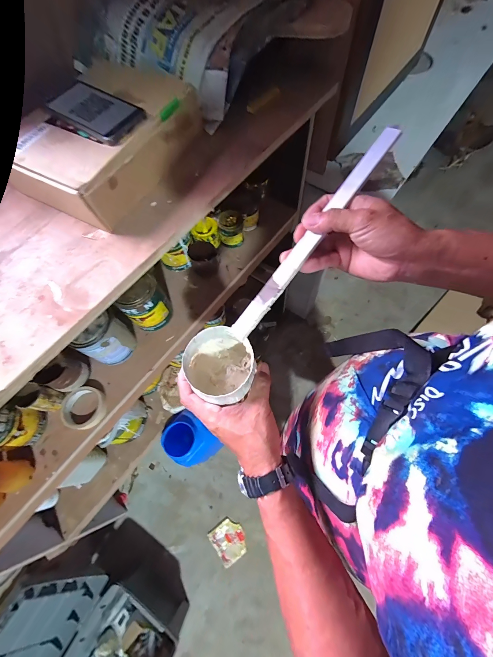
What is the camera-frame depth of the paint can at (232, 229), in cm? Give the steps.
Edge pixels: (230, 210), (230, 247)
Actual size across the view ≈ 10.9 cm
Size in pixels = 247 - 210 = 37 px
Focal length ≈ 270 px
Distance from the camera = focal length · actual size / size in pixels = 270 · 10.9 / 37 = 79.5 cm
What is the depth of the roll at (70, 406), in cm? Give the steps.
Edge pixels: (60, 409), (106, 409)
Actual size across the view ≈ 10.6 cm
Size in pixels = 106 - 60 = 46 px
Distance from the camera = focal length · actual size / size in pixels = 270 · 10.6 / 46 = 62.2 cm
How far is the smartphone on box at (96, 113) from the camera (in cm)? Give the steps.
Edge pixels: (54, 97), (130, 132)
Actual size across the view ≈ 12.7 cm
Size in pixels = √((130 - 54)² + (132 - 97)²) = 84 px
Distance from the camera = focal length · actual size / size in pixels = 270 · 12.7 / 84 = 40.8 cm
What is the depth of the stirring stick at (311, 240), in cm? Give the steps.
Edge pixels: (397, 128), (235, 337)
Actual size across the view ≈ 30.8 cm
Size in pixels = √((397 - 235)² + (337 - 128)²) = 264 px
Distance from the camera = focal length · actual size / size in pixels = 270 · 30.8 / 264 = 31.5 cm
